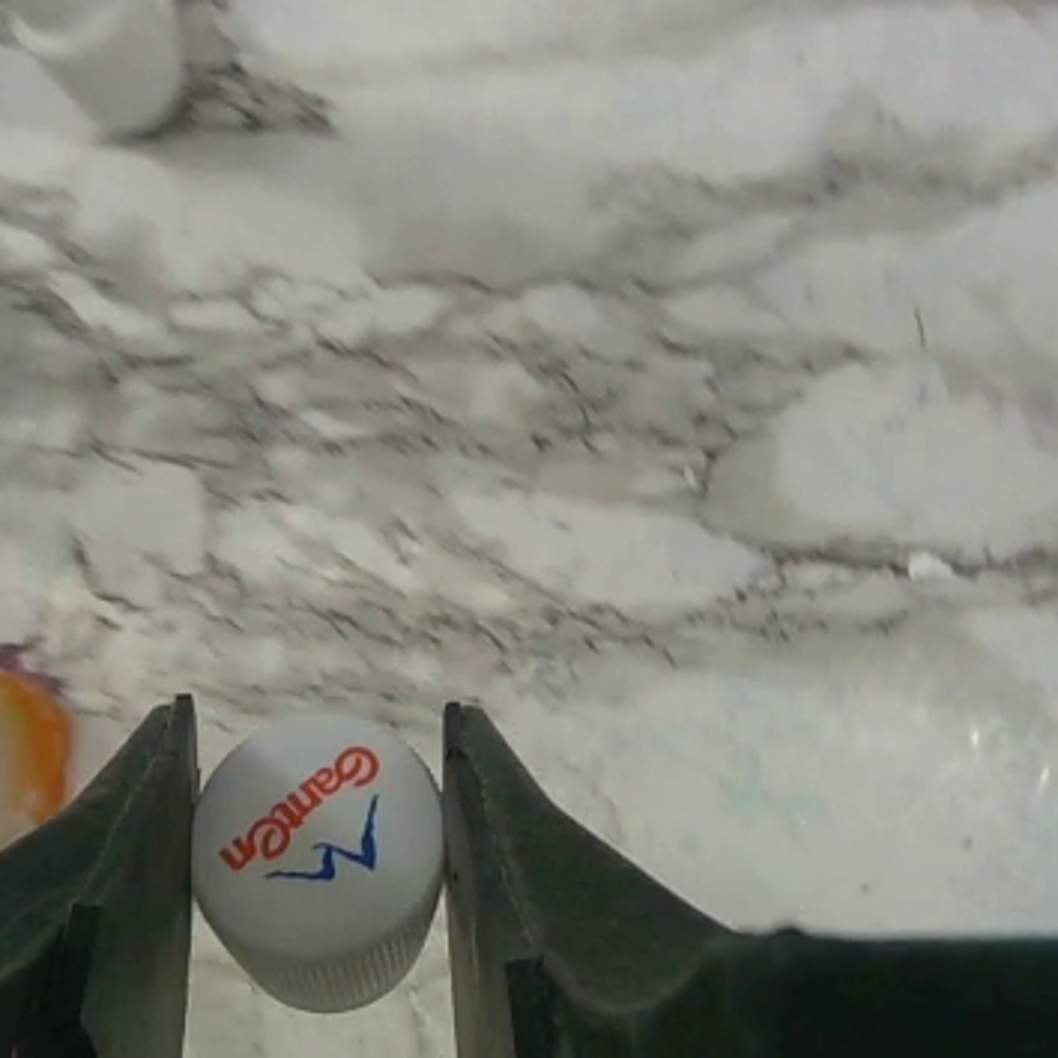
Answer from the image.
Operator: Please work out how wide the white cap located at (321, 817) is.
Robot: 28 mm
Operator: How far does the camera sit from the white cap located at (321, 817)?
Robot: 132 mm
